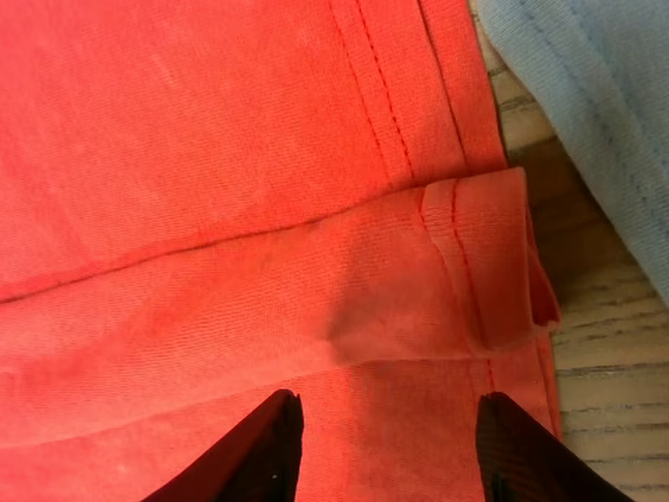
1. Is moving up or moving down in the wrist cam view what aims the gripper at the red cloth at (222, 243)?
Up in the wrist-cam view.
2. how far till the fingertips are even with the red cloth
Roughly 4 cm ahead of the tips.
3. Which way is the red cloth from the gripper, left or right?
Easy: left.
